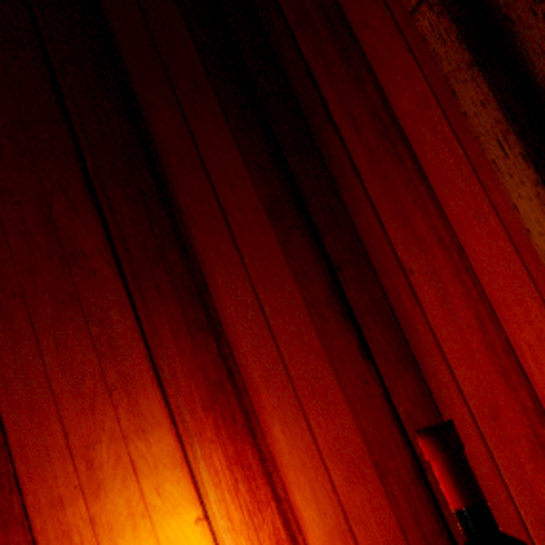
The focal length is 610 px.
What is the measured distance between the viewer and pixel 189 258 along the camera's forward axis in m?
1.25

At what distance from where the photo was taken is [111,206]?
1222 millimetres

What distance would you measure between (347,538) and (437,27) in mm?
895

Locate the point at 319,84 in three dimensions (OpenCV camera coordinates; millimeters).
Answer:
(93, -428, 1452)

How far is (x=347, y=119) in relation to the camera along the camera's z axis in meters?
1.40

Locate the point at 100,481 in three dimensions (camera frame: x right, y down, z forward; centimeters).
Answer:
(-30, 37, 102)

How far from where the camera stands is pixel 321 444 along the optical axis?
4.03 ft

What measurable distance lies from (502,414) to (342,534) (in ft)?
1.22

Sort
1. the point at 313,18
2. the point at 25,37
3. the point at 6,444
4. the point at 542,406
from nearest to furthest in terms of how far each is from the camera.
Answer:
the point at 6,444, the point at 542,406, the point at 25,37, the point at 313,18

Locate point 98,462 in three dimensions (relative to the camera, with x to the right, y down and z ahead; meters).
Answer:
(-0.31, 0.34, 1.03)

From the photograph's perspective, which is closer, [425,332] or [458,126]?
[458,126]

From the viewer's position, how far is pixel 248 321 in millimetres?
1260

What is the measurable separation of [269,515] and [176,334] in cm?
38

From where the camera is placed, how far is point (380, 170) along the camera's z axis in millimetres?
1354

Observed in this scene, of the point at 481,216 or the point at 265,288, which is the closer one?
the point at 481,216

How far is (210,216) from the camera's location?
4.30ft

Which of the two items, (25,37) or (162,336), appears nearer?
(162,336)

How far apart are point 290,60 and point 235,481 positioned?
983 mm

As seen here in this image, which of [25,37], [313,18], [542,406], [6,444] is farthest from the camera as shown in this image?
[313,18]

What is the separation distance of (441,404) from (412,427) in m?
0.08

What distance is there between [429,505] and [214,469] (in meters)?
0.45

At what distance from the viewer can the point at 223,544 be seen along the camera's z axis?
108cm

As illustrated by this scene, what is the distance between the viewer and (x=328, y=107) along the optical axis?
4.73 ft
